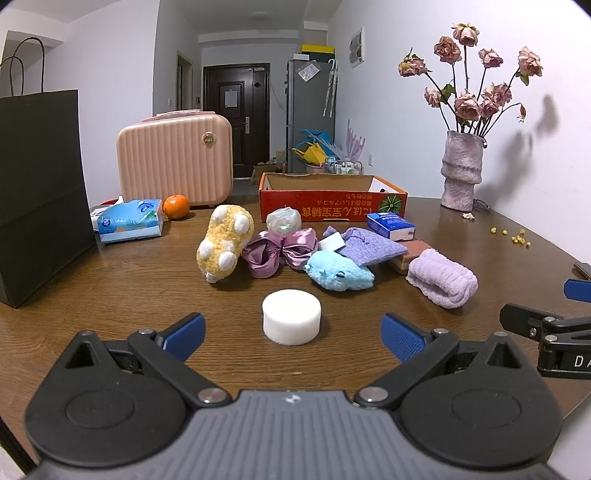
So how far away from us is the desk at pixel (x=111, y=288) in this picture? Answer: Around 338 mm.
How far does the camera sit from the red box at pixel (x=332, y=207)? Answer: I'd say 576 mm.
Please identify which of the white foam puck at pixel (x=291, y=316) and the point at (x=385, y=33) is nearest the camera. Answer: The white foam puck at pixel (x=291, y=316), it seems.
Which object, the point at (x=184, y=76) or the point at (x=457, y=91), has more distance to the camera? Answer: The point at (x=184, y=76) lies farther out.
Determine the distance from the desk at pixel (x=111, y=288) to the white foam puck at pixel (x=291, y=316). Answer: It's about 276 mm.
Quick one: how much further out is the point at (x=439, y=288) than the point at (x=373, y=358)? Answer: Depth difference is 72 mm.
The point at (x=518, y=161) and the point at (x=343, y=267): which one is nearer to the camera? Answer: The point at (x=343, y=267) is nearer.
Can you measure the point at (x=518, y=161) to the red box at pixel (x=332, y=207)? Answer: It comes to 673 mm.
